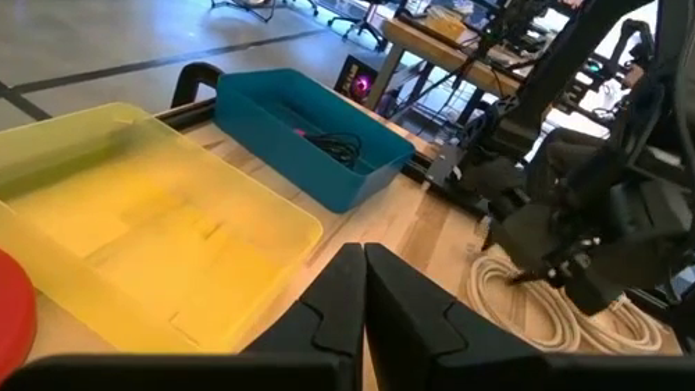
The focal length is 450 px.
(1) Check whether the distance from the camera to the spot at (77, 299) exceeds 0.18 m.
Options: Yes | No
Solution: Yes
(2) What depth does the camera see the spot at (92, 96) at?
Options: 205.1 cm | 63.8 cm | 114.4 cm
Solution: 205.1 cm
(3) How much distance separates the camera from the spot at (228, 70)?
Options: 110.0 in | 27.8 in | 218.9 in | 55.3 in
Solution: 110.0 in
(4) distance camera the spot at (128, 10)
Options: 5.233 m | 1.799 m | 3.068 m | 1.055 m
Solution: 3.068 m
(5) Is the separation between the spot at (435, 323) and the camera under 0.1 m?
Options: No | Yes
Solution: Yes
